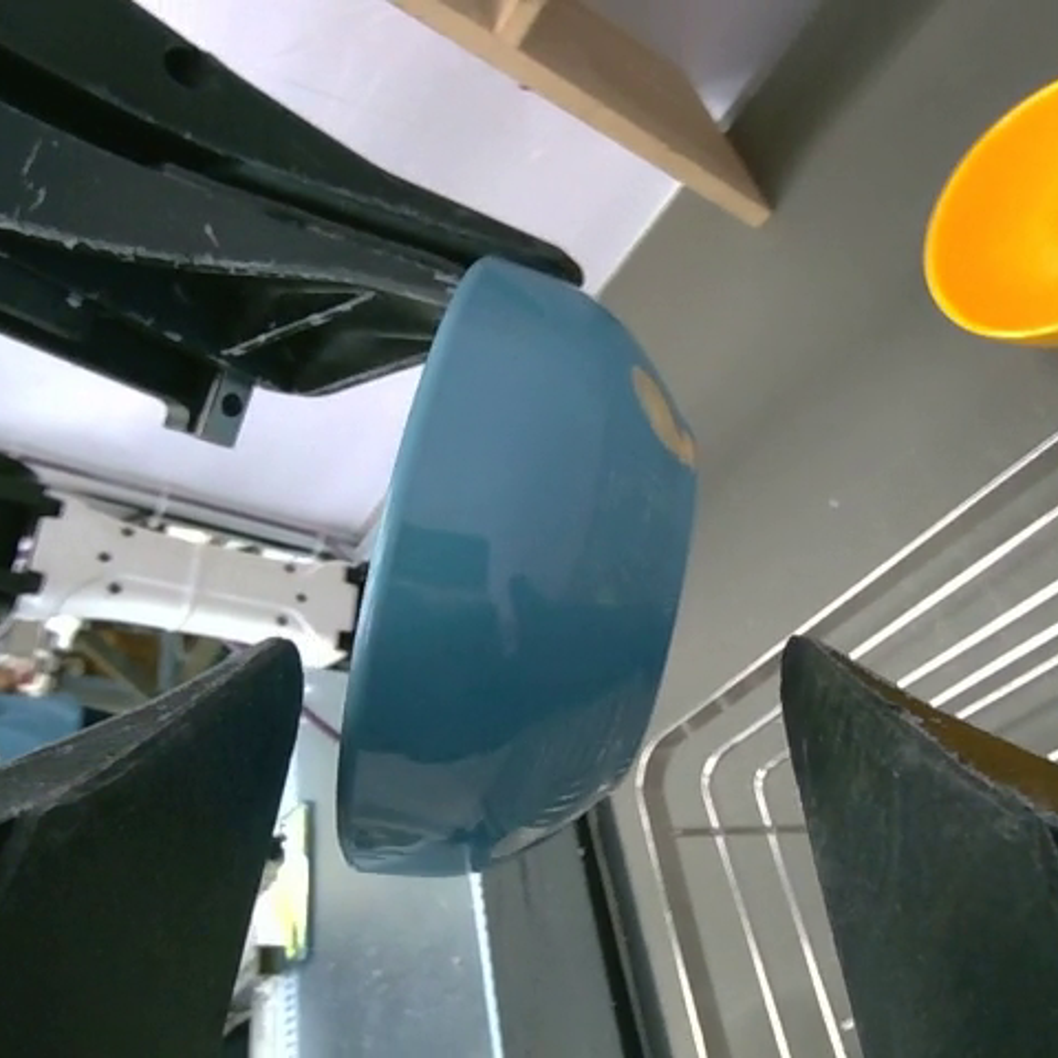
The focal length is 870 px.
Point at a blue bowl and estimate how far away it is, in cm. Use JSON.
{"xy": [525, 578], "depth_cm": 11.9}
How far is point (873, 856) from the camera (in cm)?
10.6
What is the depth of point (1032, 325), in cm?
35.7
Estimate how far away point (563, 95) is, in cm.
48.2
